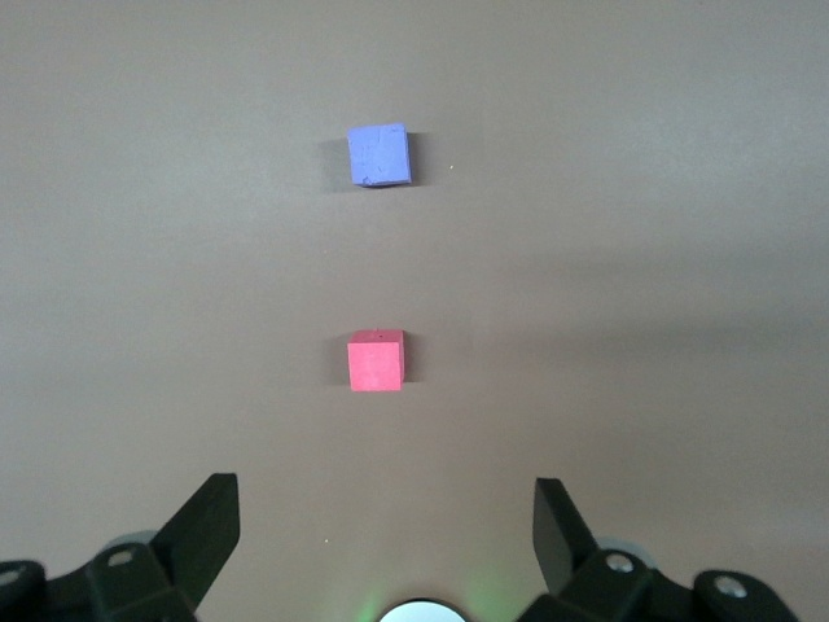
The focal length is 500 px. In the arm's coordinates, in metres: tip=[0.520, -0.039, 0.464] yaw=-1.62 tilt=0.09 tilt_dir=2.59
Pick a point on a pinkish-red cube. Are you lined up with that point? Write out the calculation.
Pinkish-red cube: pixel (376, 350)
Spot straight below the gripper: (426, 304)
Error right in the image ≈ -0.058 m
Error up in the image ≈ -0.046 m
Image right, in the arm's axes = (cos(yaw), sin(yaw)) = (cos(-1.62), sin(-1.62)) = (-0.049, -0.999)
Image up, in the arm's axes = (-sin(yaw), cos(yaw)) = (0.999, -0.049)
Move = error right * image right + error up * image up = -0.058 * (-0.049, -0.999) + (-0.046) * (0.999, -0.049) = (-0.043, 0.060) m
Goal = tip + move = (0.520, -0.039) + (-0.043, 0.060) = (0.477, 0.021) m
Length of the move = sqrt((-0.043)^2 + 0.060^2) = 0.074 m
Lined up (within 0.02 m)? 0.074 >= 0.02, so no
